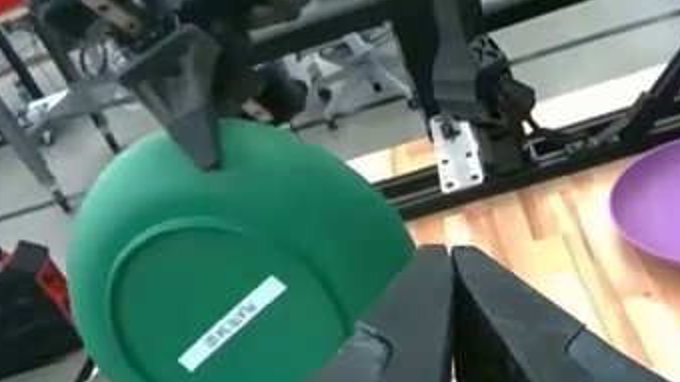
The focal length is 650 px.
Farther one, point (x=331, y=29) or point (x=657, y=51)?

point (x=657, y=51)

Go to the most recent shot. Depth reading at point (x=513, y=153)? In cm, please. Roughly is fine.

71

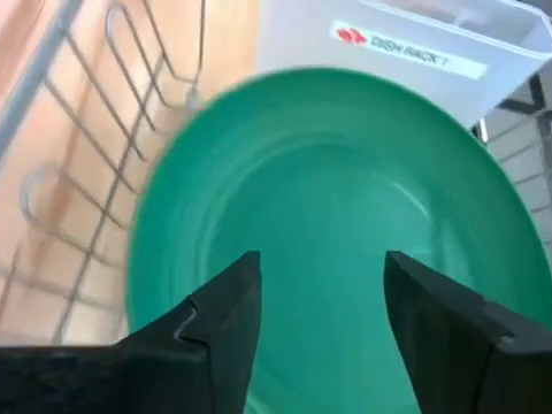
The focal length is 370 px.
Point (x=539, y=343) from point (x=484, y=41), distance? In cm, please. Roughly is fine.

23

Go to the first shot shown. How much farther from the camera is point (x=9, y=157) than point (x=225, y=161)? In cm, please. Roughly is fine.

385

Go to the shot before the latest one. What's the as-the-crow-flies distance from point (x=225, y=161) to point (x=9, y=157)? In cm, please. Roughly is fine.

435

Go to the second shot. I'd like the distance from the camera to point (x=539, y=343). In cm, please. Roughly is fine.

6

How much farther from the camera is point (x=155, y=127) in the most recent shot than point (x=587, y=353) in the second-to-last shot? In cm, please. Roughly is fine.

26

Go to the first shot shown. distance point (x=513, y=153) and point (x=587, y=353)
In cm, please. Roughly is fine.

67

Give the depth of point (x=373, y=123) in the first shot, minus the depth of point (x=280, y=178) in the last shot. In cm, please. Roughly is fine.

265

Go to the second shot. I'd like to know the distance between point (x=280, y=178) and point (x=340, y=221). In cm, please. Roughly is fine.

4

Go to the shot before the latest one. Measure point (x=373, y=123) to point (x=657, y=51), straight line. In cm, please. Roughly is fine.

121

